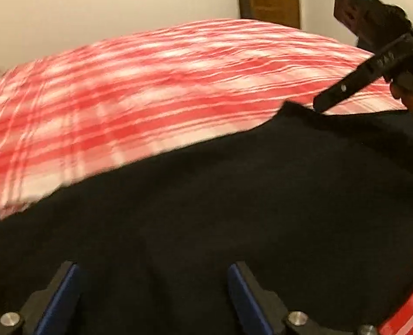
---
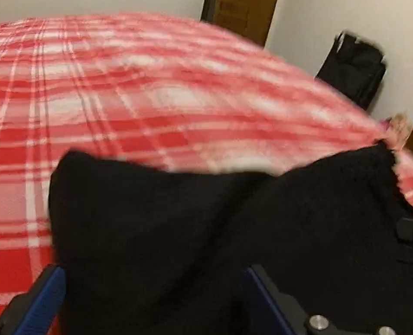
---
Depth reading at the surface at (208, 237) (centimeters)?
15.0 cm
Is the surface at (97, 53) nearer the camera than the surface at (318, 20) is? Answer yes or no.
yes
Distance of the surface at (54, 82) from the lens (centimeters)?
32.4 cm
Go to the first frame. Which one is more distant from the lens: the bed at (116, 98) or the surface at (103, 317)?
the bed at (116, 98)
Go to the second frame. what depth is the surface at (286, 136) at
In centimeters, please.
33.7 cm
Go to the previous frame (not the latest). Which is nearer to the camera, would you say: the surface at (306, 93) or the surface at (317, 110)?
the surface at (317, 110)
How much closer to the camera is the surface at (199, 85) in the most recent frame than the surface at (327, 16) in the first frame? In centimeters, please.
179.2 cm
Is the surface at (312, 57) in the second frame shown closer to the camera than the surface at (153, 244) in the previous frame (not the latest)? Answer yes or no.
no
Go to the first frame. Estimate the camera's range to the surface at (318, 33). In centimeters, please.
237.9 cm
